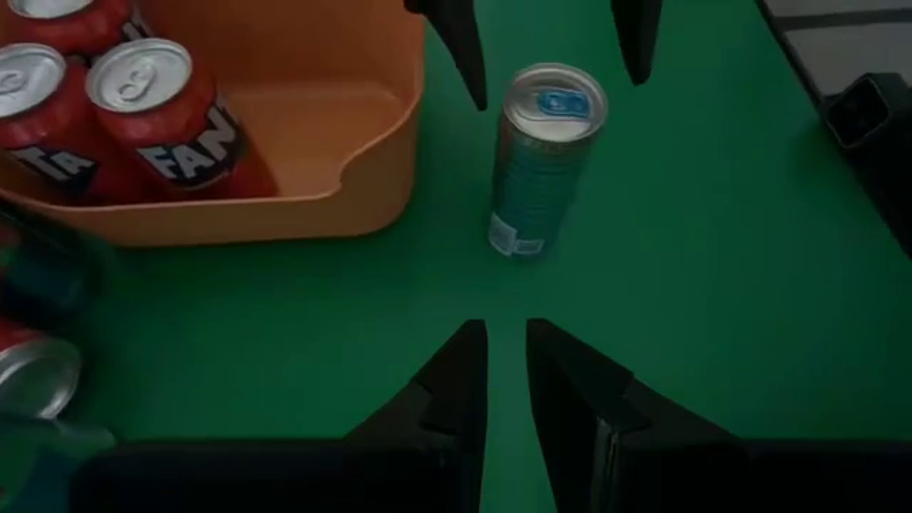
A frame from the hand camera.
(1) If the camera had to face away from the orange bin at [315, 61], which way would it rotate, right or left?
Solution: right
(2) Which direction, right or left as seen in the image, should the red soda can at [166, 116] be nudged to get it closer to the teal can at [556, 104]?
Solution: right
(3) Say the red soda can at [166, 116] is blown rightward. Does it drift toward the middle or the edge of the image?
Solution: the middle
